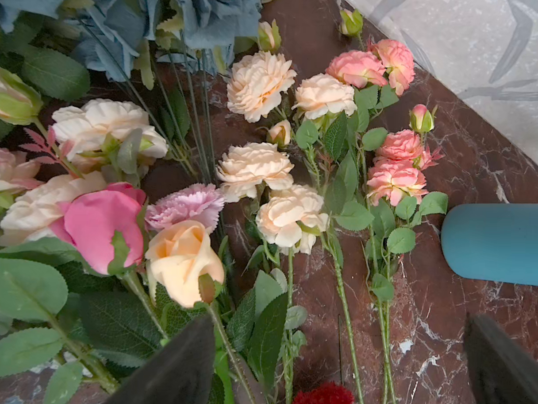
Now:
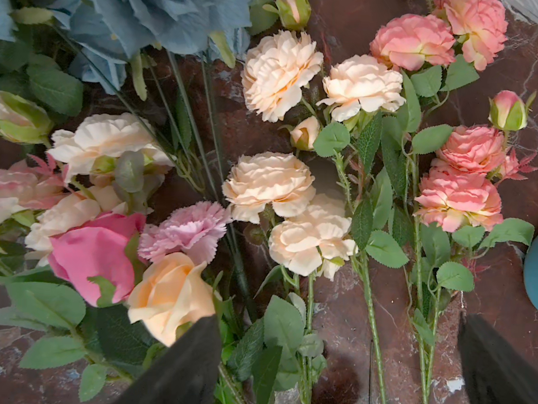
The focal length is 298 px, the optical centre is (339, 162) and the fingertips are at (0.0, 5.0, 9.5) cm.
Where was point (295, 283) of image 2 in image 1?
[276, 260]
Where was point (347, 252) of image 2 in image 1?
[322, 225]
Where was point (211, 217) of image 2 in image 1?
[213, 191]
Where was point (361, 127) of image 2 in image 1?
[326, 126]
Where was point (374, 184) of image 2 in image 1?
[339, 169]
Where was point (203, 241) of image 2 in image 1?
[205, 213]
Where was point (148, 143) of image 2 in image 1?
[150, 128]
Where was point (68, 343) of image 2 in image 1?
[43, 336]
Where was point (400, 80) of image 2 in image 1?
[352, 93]
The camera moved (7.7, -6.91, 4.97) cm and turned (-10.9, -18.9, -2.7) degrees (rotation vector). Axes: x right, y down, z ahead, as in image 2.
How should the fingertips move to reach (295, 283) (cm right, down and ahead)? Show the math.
Same point in image 1: (276, 260)
Lens distortion: small
Without the rotation = (276, 260) rotated by (10.9, 18.9, 2.7) degrees = (373, 198)
Disparity in y = 198 - 283 = -85 px
Pixels from centre = 198 - 162 = 36 px
Depth = (focal length × move down - pixels from centre × move ahead) / disparity = (298 × (-6.91) - 36 × 4.97) / (-85) = (-2059.18 - 178.92) / (-85) = -2238.1 / (-85) = 26.3 cm
Right of the camera ≈ -3.9 cm
Down from the camera ≈ 10.0 cm
From the fingertips = (right, down, depth) - fingertips = (-3.9, 10.0, 26.3) - (0.0, 5.0, 9.5) = (-3.9, 5.0, 16.8) cm
Between the fingers? no
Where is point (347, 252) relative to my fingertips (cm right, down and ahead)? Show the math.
Same point in image 1: (322, 225)
Lens distortion: small
Without the rotation = (322, 225) rotated by (10.9, 18.9, 2.7) degrees = (420, 170)
Disparity in y = 170 - 252 = -82 px
Pixels from centre = 170 - 162 = 8 px
Depth = (focal length × move down - pixels from centre × move ahead) / disparity = (298 × (-6.91) - 8 × 4.97) / (-82) = (-2059.18 - 39.76) / (-82) = -2098.94 / (-82) = 25.6 cm
Right of the camera ≈ 0.7 cm
Down from the camera ≈ 7.2 cm
From the fingertips = (right, down, depth) - fingertips = (0.7, 7.2, 25.6) - (0.0, 5.0, 9.5) = (0.7, 2.2, 16.1) cm
Between the fingers? no
